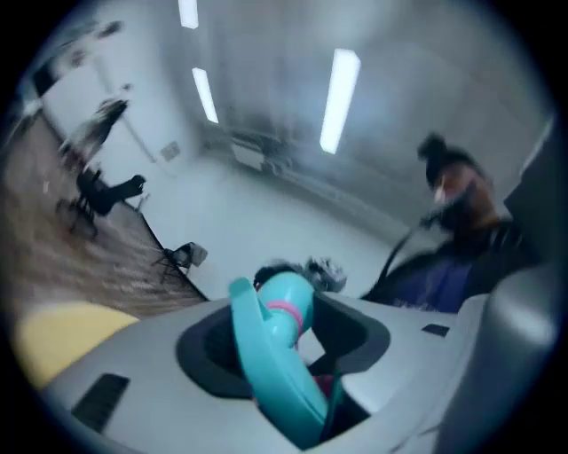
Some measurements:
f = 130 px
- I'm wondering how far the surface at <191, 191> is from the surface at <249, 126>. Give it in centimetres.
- 230.7 centimetres
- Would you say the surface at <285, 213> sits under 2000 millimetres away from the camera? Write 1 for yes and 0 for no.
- 0
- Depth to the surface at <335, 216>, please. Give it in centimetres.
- 269.0 centimetres
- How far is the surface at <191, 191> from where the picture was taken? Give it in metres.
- 3.228 metres
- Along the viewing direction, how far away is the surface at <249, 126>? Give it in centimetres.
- 277.6 centimetres
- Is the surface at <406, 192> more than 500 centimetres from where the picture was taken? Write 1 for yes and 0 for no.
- 0
